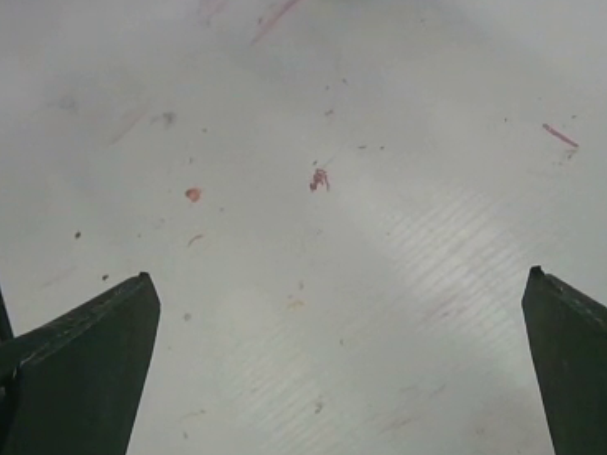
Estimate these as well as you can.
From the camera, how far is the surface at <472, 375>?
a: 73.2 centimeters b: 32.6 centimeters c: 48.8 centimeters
b
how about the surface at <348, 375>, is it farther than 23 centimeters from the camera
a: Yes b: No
a
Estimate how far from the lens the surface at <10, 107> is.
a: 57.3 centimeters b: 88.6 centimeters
a
